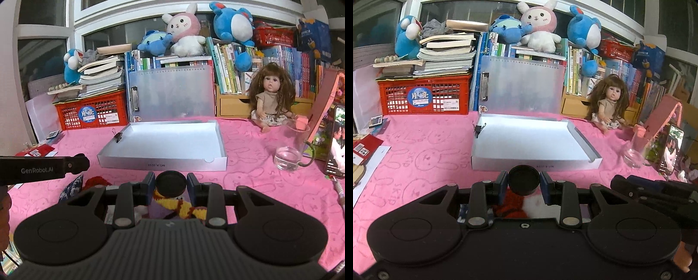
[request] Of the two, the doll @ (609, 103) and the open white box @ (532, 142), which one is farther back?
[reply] doll
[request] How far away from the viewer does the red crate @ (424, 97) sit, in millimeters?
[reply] 496
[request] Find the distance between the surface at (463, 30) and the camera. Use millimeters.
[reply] 459
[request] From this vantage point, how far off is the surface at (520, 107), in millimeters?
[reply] 614
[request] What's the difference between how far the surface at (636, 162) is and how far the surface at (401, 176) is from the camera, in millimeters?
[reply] 143
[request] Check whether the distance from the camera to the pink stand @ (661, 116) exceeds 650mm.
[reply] No
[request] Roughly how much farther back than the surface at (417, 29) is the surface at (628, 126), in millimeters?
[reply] 308
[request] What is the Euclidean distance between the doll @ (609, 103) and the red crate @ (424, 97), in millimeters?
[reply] 744
